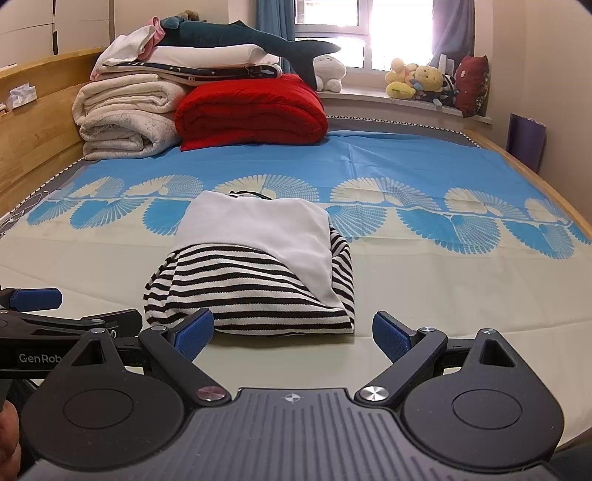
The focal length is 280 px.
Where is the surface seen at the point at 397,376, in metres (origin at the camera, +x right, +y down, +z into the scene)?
(0.028, 0.034, 0.065)

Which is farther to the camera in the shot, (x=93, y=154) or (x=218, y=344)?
(x=93, y=154)

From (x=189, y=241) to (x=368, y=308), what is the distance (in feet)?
0.889

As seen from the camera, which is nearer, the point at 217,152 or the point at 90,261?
the point at 90,261

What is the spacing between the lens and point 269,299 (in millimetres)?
318

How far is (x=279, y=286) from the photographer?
0.328m

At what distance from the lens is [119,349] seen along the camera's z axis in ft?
0.252

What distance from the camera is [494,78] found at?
97.8cm

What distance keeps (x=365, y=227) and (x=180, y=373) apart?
0.508 m

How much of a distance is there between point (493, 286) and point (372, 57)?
2119 mm

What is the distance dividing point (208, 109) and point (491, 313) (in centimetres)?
101.4

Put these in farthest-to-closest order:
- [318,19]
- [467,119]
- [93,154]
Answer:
[318,19] > [467,119] > [93,154]

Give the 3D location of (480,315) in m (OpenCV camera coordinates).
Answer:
(0.284, 0.102, 0.344)

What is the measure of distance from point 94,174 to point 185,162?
429 mm

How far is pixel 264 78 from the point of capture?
2.975ft

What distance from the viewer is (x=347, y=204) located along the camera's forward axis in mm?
612

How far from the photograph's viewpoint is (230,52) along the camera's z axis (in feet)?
2.772

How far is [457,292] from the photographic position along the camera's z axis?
1.270 feet

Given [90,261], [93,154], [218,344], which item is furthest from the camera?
[93,154]

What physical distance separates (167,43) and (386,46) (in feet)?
5.443

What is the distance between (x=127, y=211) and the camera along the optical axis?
61.9 cm

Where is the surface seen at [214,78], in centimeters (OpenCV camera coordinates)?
(-31.3, -66.9, 90.5)
